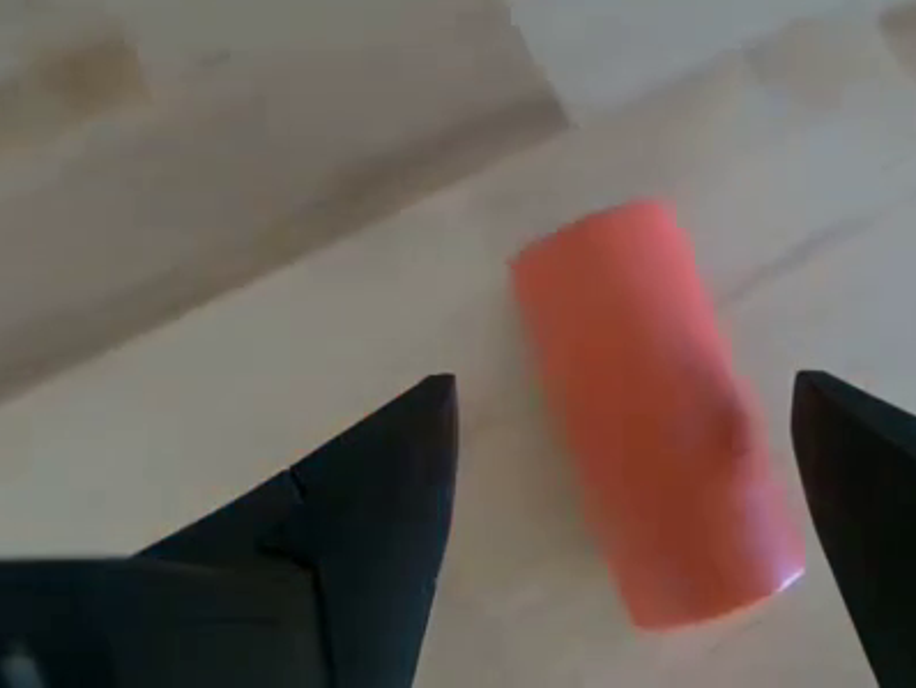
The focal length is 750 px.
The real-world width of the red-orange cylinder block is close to 34 millimeters.
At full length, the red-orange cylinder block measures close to 70 millimeters.
